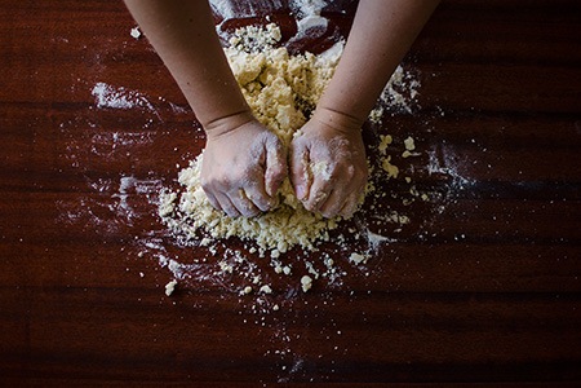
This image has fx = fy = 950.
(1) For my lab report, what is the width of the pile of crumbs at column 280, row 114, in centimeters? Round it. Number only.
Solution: 22
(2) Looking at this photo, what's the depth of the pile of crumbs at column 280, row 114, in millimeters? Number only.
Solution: 940
